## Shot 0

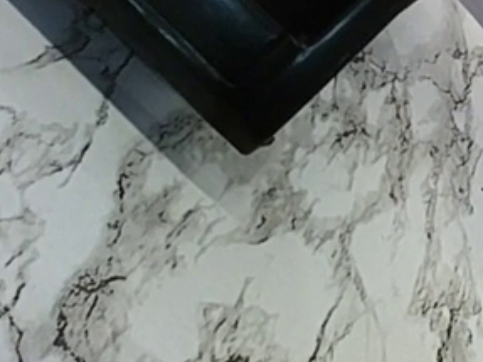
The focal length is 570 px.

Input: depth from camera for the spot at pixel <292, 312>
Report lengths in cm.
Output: It's about 15.6 cm away.
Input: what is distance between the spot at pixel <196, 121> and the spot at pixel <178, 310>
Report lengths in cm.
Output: Estimated: 5.6 cm.
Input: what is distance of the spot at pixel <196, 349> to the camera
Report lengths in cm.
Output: That's 13.6 cm.
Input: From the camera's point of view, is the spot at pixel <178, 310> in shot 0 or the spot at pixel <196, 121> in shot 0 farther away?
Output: The spot at pixel <196, 121> in shot 0 is the farther one.
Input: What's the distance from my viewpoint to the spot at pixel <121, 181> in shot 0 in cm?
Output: The depth is 14.3 cm.
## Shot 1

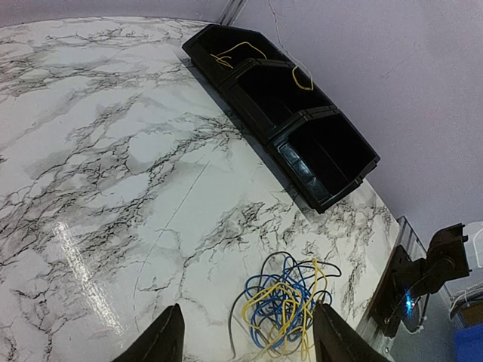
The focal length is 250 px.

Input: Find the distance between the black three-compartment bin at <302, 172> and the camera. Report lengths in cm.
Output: 33.5 cm from the camera.
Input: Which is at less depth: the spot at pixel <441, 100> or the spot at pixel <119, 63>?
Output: The nearer one is the spot at pixel <119, 63>.
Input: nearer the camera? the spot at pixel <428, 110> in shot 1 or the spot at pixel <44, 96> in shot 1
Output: That's the spot at pixel <44, 96> in shot 1.
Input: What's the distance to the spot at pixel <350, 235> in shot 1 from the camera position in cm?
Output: Close to 37.9 cm.
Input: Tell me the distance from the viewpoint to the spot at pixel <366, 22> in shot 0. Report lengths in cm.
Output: 12.6 cm, roughly.
